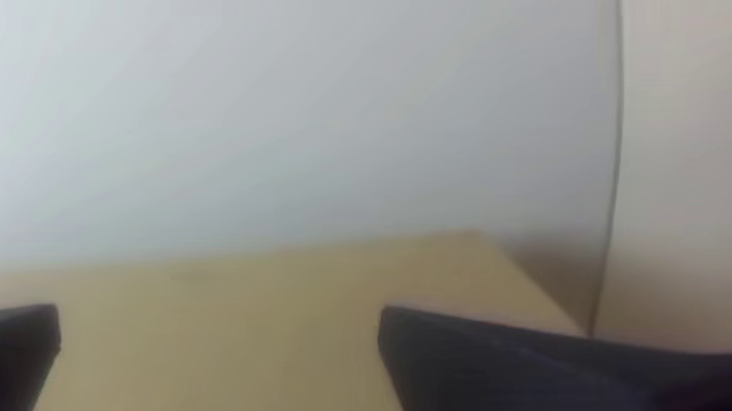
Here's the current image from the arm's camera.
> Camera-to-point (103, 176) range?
Its depth is about 62.3 cm.
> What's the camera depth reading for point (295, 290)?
I'd estimate 50.0 cm.
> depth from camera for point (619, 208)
Maybe 83.4 cm.
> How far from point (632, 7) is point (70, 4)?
Approximately 77.6 cm.
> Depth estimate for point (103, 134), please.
Depth: 60.8 cm.
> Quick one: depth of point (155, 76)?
Approximately 60.3 cm.
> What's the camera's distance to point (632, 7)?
72.7 cm from the camera.
